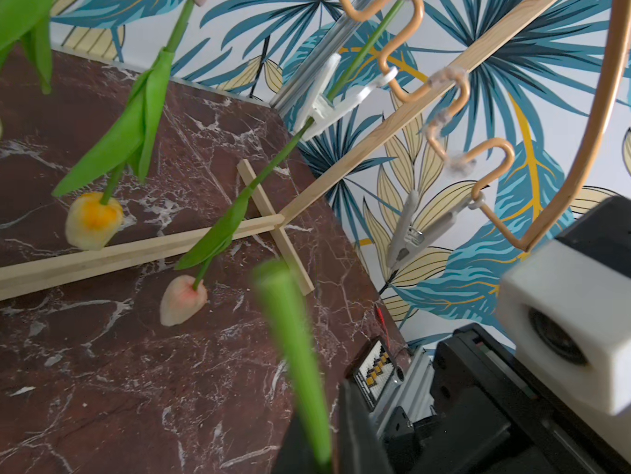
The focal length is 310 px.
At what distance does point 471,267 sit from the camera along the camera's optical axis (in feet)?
2.346

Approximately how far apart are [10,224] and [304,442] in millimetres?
404

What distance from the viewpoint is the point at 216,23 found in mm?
597

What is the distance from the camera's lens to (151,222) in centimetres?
43.8

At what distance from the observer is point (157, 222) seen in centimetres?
44.6

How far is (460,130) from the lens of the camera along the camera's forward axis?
67.4 centimetres

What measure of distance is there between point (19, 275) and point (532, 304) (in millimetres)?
362

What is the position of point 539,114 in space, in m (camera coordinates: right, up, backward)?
(0.443, 0.226, -0.593)

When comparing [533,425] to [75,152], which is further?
[75,152]

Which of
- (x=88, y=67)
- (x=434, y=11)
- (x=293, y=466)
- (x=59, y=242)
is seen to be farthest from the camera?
(x=434, y=11)

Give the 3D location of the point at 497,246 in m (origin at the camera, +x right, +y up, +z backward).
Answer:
(0.401, -0.019, -0.677)

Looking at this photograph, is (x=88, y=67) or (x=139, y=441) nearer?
(x=139, y=441)

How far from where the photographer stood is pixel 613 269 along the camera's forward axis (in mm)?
77

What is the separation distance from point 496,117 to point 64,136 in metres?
0.742

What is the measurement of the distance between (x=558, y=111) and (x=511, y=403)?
2.171ft

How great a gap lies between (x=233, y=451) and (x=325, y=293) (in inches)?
12.17

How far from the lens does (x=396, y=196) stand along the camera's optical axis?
2.551ft

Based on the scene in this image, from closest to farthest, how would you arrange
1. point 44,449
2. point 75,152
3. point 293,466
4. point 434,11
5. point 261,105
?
1. point 293,466
2. point 44,449
3. point 75,152
4. point 434,11
5. point 261,105

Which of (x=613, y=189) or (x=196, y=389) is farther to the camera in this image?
(x=613, y=189)

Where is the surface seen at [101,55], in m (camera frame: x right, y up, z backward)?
(-0.361, 0.290, -0.532)

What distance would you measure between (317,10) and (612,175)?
67.6cm

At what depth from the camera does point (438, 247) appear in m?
0.745

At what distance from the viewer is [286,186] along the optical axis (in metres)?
0.721
